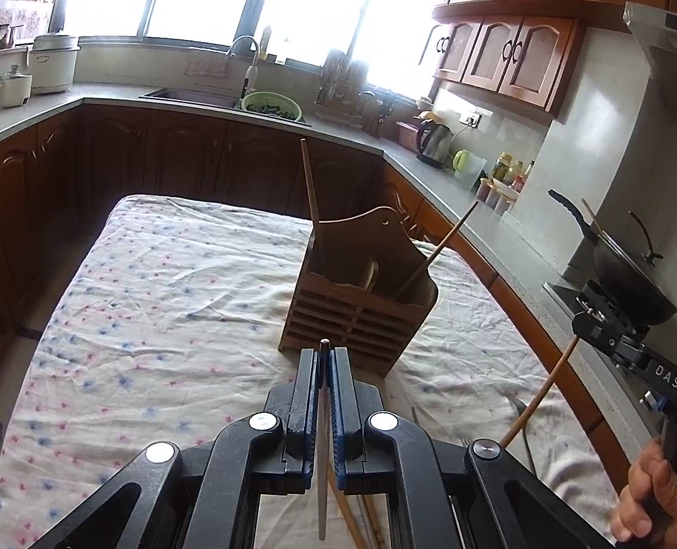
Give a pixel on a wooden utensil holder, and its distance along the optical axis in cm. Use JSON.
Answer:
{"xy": [358, 302], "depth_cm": 34.6}

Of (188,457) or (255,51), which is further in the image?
(255,51)

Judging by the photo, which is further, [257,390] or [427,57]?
[427,57]

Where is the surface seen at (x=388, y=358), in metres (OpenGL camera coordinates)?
(0.060, -0.101, -0.390)

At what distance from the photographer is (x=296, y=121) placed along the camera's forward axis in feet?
4.526

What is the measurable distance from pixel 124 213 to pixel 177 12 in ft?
6.004

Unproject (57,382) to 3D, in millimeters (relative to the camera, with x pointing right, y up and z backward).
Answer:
(-275, -109, -230)

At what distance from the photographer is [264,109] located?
4.824 ft

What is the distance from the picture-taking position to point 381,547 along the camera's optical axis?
222mm

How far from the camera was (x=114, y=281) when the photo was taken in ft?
1.211

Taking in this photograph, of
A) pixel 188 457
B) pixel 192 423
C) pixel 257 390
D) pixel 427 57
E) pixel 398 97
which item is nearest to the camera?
pixel 188 457

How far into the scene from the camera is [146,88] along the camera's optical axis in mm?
1349

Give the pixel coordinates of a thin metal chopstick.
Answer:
[323, 459]

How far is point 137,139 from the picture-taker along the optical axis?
3.836 ft

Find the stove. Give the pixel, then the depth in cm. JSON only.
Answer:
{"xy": [568, 296], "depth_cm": 71.6}

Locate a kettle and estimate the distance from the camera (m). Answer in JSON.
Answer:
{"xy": [434, 140], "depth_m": 1.551}

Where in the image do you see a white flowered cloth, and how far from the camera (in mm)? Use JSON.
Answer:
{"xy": [147, 307], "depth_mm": 360}

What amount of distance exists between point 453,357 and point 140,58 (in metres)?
2.073

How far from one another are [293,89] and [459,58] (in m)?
0.927

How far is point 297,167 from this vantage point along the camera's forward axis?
1435 mm

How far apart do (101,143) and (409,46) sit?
6.301ft

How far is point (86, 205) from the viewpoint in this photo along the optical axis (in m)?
1.260
